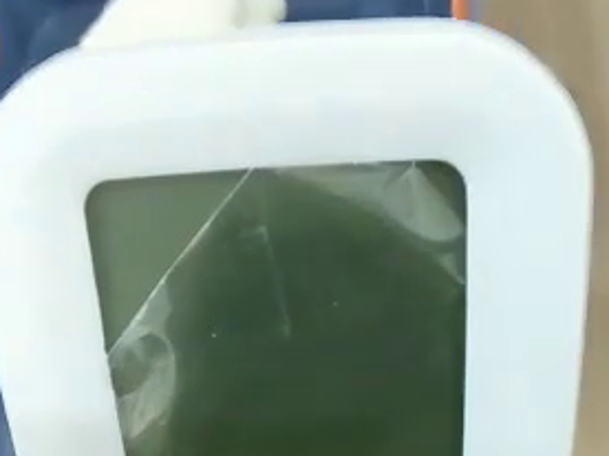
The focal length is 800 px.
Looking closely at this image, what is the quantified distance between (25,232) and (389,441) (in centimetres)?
4.9

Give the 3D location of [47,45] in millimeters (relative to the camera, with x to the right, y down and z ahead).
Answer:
(-162, -120, 486)

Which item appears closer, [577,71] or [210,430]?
[210,430]

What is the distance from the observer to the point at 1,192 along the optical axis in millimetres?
86

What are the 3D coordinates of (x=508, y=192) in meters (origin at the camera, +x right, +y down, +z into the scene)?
(0.022, -0.004, 0.086)

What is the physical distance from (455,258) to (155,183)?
1.33 inches

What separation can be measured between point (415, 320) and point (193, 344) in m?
0.03

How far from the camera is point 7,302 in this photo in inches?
3.49

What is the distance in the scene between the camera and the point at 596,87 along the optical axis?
0.42 meters

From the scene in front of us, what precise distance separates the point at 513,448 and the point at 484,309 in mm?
19

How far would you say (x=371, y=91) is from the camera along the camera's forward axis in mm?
84

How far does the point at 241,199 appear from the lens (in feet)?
0.28

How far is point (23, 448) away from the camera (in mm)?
93

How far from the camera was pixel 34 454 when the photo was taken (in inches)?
3.67

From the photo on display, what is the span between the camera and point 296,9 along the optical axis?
46.6 cm

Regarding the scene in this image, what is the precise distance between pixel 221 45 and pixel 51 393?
45mm

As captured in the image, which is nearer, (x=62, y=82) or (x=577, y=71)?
(x=62, y=82)

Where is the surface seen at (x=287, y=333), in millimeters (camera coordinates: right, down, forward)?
(-2, 12, 90)

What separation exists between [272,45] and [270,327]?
1.23 inches

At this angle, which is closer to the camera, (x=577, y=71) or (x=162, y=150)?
(x=162, y=150)

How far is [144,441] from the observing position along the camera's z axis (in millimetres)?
92
